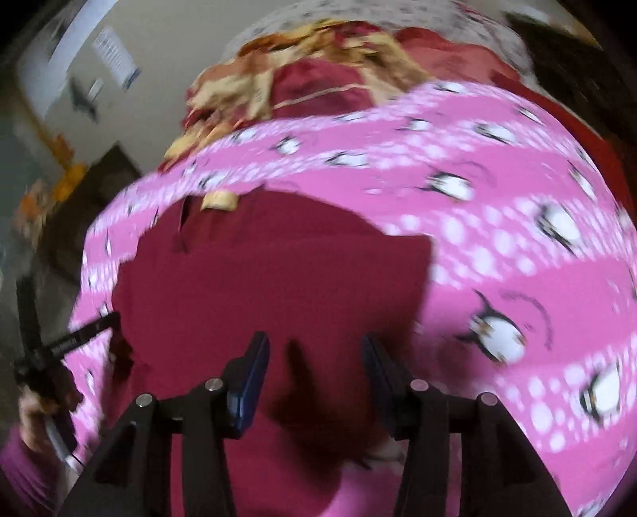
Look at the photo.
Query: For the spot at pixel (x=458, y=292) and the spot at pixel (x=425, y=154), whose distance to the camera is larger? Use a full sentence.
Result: Between the spot at pixel (x=458, y=292) and the spot at pixel (x=425, y=154), the object deeper in the scene is the spot at pixel (x=425, y=154).
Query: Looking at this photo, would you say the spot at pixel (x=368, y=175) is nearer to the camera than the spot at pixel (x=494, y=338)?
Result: No.
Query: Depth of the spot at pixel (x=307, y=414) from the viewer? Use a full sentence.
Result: The z-distance from the camera to the spot at pixel (x=307, y=414) is 136 millimeters.
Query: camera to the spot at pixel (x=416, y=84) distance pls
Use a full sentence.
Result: The range from the camera to the spot at pixel (x=416, y=84) is 464 millimeters.
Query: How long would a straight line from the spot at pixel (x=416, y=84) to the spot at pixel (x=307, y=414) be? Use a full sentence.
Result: Measured in 3D, the distance from the spot at pixel (x=416, y=84) to the spot at pixel (x=307, y=414) is 735 millimeters.
